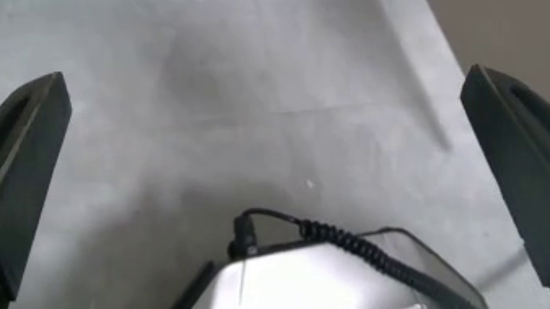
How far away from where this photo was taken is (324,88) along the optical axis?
3.066ft

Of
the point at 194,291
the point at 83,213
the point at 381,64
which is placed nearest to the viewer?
the point at 194,291

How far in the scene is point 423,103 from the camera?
3.289 feet

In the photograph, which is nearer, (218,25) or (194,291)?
(194,291)

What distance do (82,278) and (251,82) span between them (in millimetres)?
404

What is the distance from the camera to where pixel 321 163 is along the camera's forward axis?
35.32 inches

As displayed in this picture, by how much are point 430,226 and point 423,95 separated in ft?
0.79

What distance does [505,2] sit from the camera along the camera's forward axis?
773 mm

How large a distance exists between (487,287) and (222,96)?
56.6cm

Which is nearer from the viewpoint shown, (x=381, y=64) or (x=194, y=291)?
(x=194, y=291)

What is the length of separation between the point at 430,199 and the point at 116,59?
23.10 inches

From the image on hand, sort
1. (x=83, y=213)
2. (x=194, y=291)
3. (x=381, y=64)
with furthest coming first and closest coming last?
(x=381, y=64) > (x=83, y=213) > (x=194, y=291)

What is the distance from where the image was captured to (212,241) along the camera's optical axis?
79.8 cm

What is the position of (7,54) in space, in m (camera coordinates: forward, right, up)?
(0.749, -0.401, 0.149)

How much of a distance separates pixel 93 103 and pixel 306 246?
15.99 inches

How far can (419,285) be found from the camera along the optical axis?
2.049ft

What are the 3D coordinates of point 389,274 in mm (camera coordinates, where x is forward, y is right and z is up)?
(613, 125, -131)

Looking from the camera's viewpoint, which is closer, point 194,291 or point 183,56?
point 194,291

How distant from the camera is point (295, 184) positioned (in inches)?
34.31

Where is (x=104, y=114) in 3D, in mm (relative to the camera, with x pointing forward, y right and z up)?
(788, -261, 62)

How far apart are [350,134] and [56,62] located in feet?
1.64

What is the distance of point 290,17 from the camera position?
942mm

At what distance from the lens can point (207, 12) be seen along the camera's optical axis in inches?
34.84
